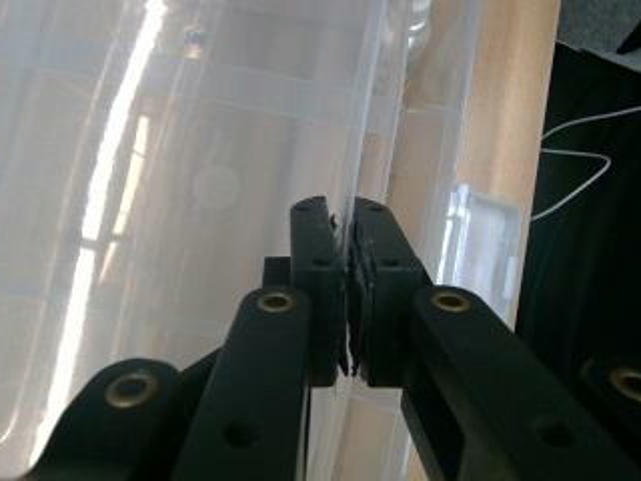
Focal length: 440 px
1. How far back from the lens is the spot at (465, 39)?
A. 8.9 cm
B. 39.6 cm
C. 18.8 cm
C
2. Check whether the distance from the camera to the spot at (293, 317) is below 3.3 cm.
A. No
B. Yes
A
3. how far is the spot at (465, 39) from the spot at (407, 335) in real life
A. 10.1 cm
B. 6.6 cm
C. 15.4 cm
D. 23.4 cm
C
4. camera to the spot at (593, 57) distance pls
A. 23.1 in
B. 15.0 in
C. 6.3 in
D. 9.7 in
B
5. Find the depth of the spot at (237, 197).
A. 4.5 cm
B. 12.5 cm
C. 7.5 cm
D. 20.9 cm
D
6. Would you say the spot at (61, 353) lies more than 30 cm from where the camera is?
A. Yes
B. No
B
